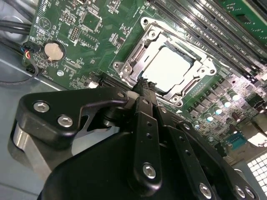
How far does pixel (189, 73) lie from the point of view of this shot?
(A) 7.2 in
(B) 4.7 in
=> A
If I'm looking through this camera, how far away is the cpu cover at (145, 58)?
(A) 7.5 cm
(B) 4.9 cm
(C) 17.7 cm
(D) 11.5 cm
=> C
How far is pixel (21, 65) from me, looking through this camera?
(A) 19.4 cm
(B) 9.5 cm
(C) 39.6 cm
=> A
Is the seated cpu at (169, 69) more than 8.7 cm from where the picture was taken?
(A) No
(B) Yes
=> B
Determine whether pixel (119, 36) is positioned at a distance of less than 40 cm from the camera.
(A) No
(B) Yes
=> B
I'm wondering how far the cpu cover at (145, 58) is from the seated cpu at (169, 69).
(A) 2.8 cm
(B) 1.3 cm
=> A
